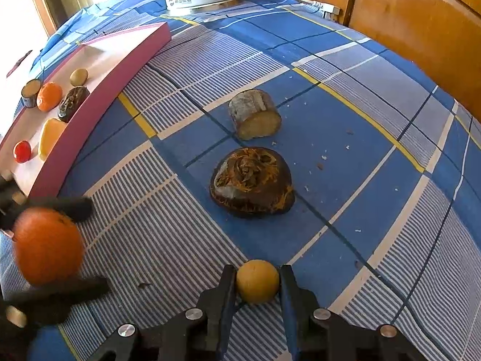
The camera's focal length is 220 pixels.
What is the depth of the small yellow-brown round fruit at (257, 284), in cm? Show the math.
Physical span ≈ 2.2 cm
Endpoints: (257, 259), (257, 303)
Span in pixels = 303 − 259 = 44 px
Depth = focal length × physical span ÷ span in pixels = 220 × 2.2 ÷ 44 = 11.0 cm
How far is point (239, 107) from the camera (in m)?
0.140
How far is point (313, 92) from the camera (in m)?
0.184
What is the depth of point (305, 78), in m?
0.191
